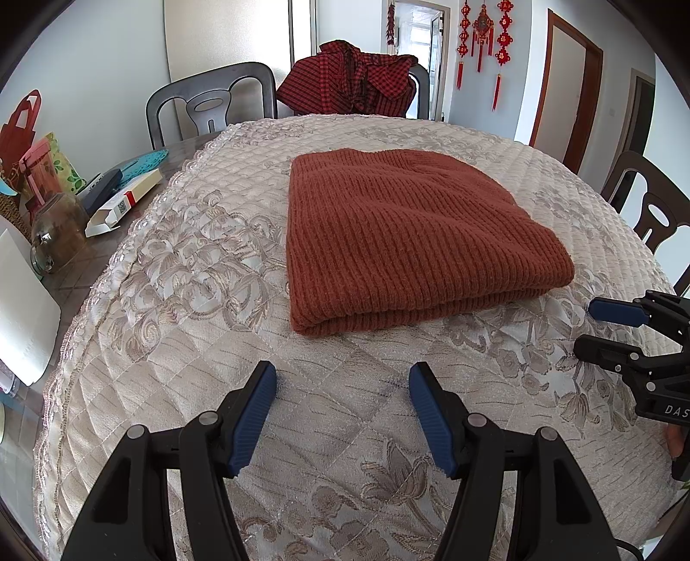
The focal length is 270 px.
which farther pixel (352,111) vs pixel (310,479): pixel (352,111)
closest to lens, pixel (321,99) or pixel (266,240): pixel (266,240)
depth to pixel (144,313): 0.145 m
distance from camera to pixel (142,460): 0.048 m
